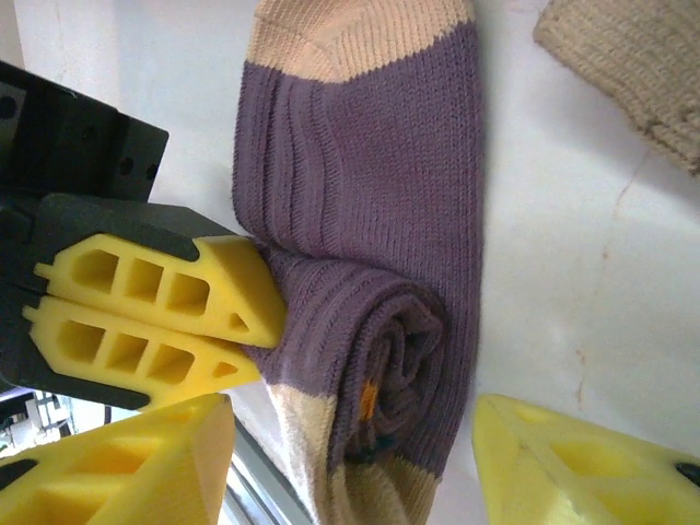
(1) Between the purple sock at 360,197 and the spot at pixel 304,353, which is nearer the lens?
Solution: For the spot at pixel 304,353 versus the purple sock at 360,197, closer to the camera is the spot at pixel 304,353.
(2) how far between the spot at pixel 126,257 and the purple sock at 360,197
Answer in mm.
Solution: Taking depth into account, the spot at pixel 126,257 and the purple sock at 360,197 are 66 millimetres apart.
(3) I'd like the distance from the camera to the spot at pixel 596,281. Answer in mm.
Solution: The scene depth at the spot at pixel 596,281 is 94 millimetres.
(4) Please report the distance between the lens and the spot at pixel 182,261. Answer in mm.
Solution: Along the camera's viewing axis, the spot at pixel 182,261 is 113 millimetres out.
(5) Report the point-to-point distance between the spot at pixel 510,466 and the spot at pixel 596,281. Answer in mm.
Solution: The straight-line distance between the spot at pixel 510,466 and the spot at pixel 596,281 is 45 millimetres.
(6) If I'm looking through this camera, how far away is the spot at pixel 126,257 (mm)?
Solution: Looking through the camera, the spot at pixel 126,257 is about 110 millimetres away.
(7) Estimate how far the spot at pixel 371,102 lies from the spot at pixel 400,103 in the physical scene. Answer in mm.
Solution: The spot at pixel 371,102 lies at a distance from the spot at pixel 400,103 of about 9 millimetres.
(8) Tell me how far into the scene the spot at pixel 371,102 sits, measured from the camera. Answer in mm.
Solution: In camera coordinates, the spot at pixel 371,102 has a depth of 115 millimetres.
